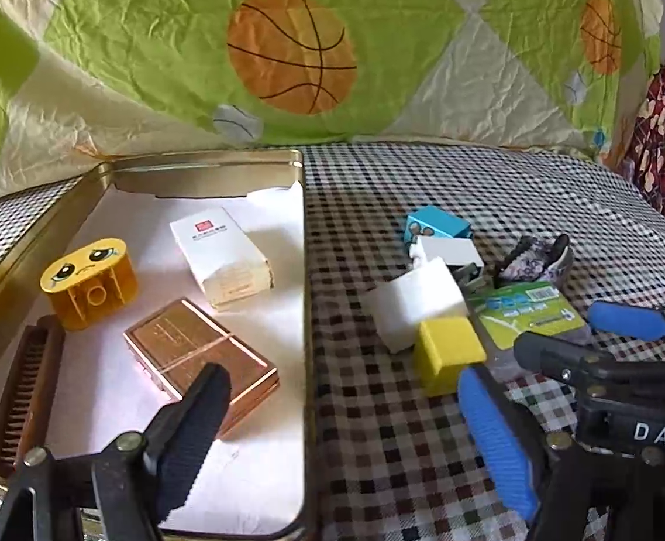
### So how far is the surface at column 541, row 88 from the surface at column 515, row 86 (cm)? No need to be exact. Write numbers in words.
Six centimetres.

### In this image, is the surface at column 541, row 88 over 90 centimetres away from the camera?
No.

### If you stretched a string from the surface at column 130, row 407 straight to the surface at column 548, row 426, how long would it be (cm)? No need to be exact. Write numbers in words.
Twenty-one centimetres.

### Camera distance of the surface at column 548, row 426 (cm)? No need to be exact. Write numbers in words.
Fifteen centimetres.

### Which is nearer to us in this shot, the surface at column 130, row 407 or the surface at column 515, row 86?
The surface at column 130, row 407.

